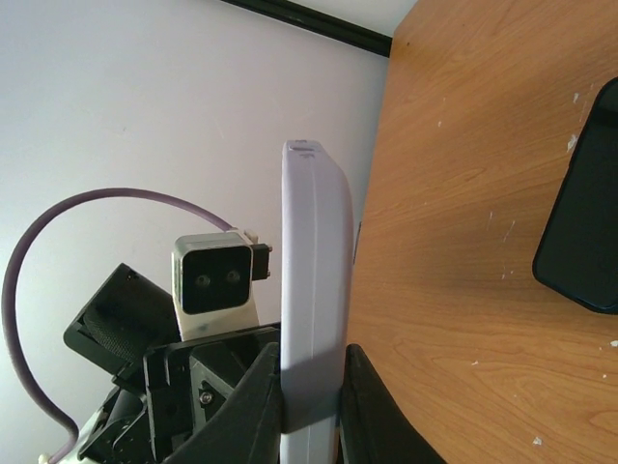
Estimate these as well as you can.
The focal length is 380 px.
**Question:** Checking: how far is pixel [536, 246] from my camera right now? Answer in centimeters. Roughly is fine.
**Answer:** Roughly 30 cm

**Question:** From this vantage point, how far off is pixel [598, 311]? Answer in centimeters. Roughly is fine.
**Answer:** Roughly 23 cm

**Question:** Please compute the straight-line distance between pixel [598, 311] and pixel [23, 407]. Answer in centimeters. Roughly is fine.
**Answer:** Roughly 79 cm

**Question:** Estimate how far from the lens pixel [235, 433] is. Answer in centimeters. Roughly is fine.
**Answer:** Roughly 5 cm

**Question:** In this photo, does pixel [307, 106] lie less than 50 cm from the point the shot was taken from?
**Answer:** Nope

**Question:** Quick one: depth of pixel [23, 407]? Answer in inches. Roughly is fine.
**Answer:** Roughly 24 in

